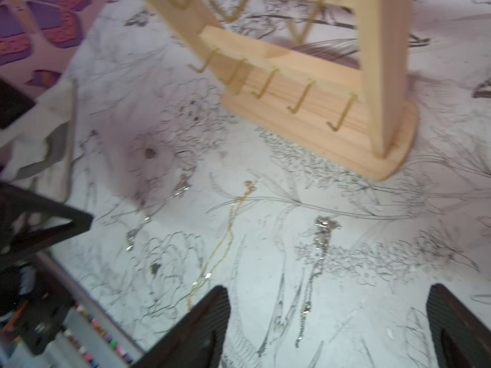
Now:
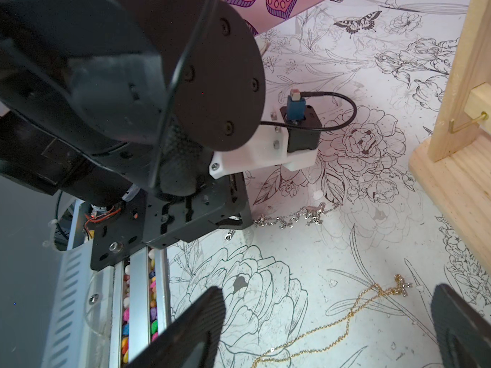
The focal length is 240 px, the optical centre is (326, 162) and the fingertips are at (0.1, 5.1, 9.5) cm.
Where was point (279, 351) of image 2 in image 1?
[199, 280]
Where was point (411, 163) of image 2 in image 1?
[226, 105]
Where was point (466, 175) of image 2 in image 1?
[257, 89]
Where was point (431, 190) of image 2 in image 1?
[244, 114]
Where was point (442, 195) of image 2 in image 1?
[250, 113]
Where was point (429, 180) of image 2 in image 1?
[240, 109]
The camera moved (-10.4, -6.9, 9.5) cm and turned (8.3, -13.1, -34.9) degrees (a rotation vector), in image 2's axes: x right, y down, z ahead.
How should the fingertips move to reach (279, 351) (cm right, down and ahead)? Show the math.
In image 1: (199, 280)
Lens distortion: small
Corrected for the turn = (199, 280) rotated by (-8.3, 13.1, 34.9) degrees = (205, 232)
Parallax in y = 232 - 351 = -119 px
Pixels from centre = 232 - 162 = 70 px
Depth = (focal length * move down - pixels from centre * move ahead) / parallax = (240 * (-6.9) - 70 * 9.5) / (-119) = (-1656 - 665) / (-119) = -2321 / (-119) = 19.5 cm
Right of the camera: about -3.9 cm
Down from the camera: about 14.3 cm
From the fingertips = (right, down, depth) - fingertips = (-3.9, 14.3, 19.5) - (0.1, 5.1, 9.5) = (-4.0, 9.2, 10.0) cm
Between the fingers? no
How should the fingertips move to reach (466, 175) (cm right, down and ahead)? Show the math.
In image 1: (257, 89)
Lens distortion: small
Corrected for the turn = (257, 89) rotated by (-8.3, 13.1, 34.9) degrees = (353, 116)
Parallax in x = 353 - 466 = -113 px
Pixels from centre = 353 - 326 = 27 px
Depth = (focal length * move right - pixels from centre * move ahead) / parallax = (240 * (-10.4) - 27 * 9.5) / (-113) = (-2496 - 256.5) / (-113) = -2752.5 / (-113) = 24.4 cm
Right of the camera = (x - centre x) * depth / focal length = (466 - 326) * 24.4 / 240 = 14.2 cm
Down from the camera = (y - centre y) * depth / focal length = (175 - 162) * 24.4 / 240 = 1.3 cm
From the fingertips = (right, down, depth) - fingertips = (14.2, 1.3, 24.4) - (0.1, 5.1, 9.5) = (14.1, -3.8, 14.9) cm
Between the fingers? no
